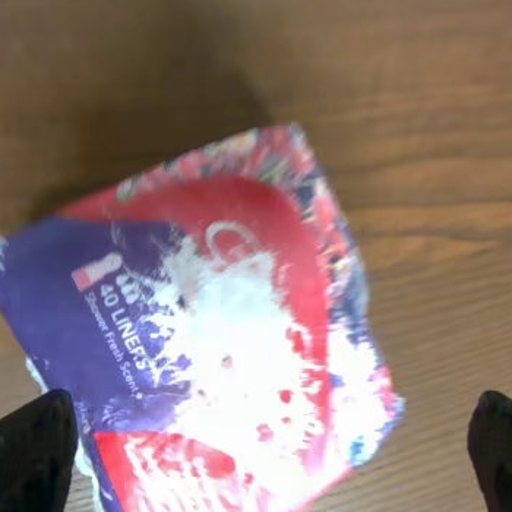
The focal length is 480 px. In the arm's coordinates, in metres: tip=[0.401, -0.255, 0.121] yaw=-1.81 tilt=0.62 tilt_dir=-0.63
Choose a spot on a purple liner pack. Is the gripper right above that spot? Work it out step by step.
Purple liner pack: pixel (177, 291)
Spot straight below the gripper: (217, 373)
Error right in the picture ≈ -0.015 m
Error up in the picture ≈ 0.026 m
Picture right, in the arm's axes = (cos(yaw), sin(yaw)) = (cos(-1.81), sin(-1.81)) = (-0.237, -0.972)
Picture up, in the arm's axes = (-sin(yaw), cos(yaw)) = (0.972, -0.237)
Move = error right × picture right + error up × picture up = -0.015 × (-0.237, -0.972) + 0.026 × (0.972, -0.237) = (0.029, 0.008) m
New position = tip + move = (0.401, -0.255) + (0.029, 0.008) = (0.430, -0.247) m
Distance to move = √(0.029² + 0.008²) = 0.030 m
Lined up (within 0.02 m)? 0.030 ≥ 0.02, so no
